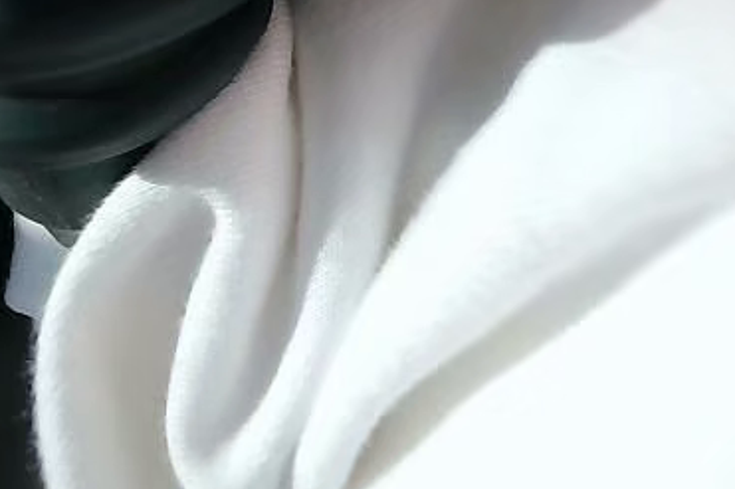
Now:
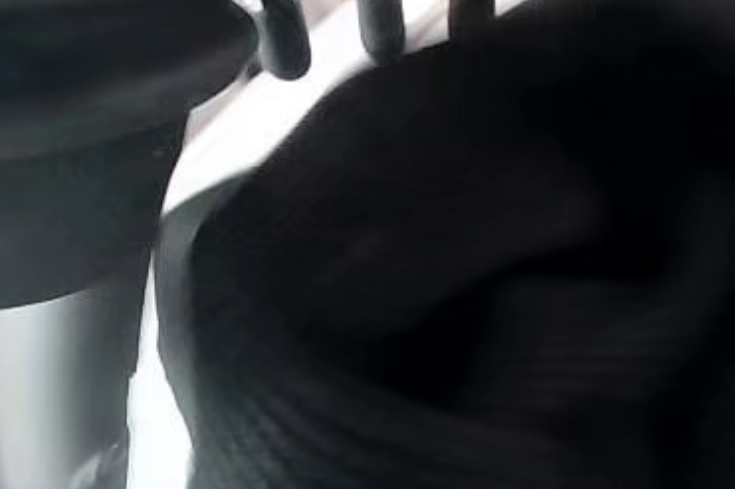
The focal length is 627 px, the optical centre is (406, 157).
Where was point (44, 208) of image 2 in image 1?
moved
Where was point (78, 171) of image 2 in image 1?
on the gripper
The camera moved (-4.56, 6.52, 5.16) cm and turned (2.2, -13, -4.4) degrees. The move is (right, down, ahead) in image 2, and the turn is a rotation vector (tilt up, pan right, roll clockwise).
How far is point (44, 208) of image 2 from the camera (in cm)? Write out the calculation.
Match in image 1: it moved, so can't triangulate
Depth by eye ≈ 7.1 cm
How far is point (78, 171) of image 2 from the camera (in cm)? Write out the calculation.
Match in image 1: it moves with the camera, so can't triangulate
Depth by eye ≈ 6.7 cm
